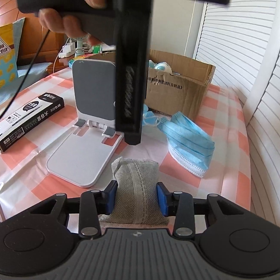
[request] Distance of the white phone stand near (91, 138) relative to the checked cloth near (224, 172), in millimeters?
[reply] 197
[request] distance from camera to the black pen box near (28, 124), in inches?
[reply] 9
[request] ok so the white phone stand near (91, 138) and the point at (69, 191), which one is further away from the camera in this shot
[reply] white phone stand near (91, 138)
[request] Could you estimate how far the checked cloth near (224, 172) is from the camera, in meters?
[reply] 0.20
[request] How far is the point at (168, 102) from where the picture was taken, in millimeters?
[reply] 271
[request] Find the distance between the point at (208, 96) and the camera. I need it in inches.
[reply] 15
